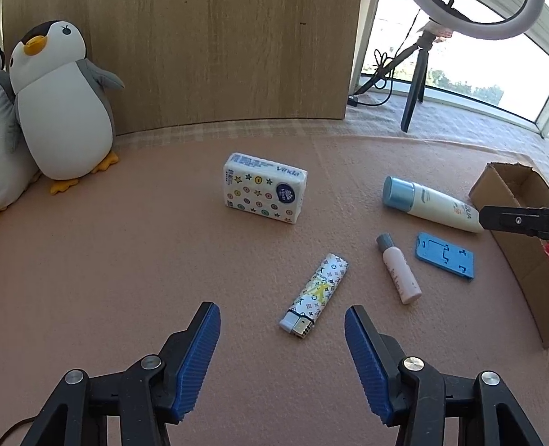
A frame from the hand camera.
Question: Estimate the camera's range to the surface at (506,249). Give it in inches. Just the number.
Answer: 10.4

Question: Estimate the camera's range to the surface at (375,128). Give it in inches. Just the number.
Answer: 16.5

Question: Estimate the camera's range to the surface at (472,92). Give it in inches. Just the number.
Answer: 22.6

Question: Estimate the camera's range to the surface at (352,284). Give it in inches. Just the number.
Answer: 9.3

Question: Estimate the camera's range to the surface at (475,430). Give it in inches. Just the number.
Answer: 1.7

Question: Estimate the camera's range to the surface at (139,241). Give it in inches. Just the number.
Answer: 9.8

